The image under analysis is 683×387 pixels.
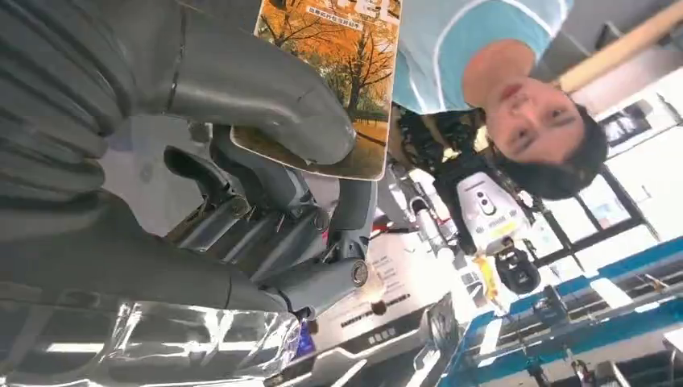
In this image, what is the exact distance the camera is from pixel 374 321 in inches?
318.92

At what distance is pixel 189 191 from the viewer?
143.6 centimetres

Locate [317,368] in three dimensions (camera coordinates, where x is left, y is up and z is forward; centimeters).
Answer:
(57.3, -409.1, 823.6)

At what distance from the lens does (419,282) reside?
7783 millimetres

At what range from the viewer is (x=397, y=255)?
317.07 inches

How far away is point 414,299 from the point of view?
25.561ft

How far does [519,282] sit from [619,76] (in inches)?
68.80

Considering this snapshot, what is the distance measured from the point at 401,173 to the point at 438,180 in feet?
0.68

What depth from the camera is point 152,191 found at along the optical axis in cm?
141.5

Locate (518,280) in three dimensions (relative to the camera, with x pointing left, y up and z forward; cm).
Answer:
(-92.3, -44.7, 181.6)

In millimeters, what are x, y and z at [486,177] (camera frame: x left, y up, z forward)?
(-743, 91, 1783)

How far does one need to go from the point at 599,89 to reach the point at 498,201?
1.51 meters

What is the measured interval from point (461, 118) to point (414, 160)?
0.36 meters

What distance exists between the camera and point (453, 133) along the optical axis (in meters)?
1.94

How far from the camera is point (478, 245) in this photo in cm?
174.8

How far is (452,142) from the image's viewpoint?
1.94 meters
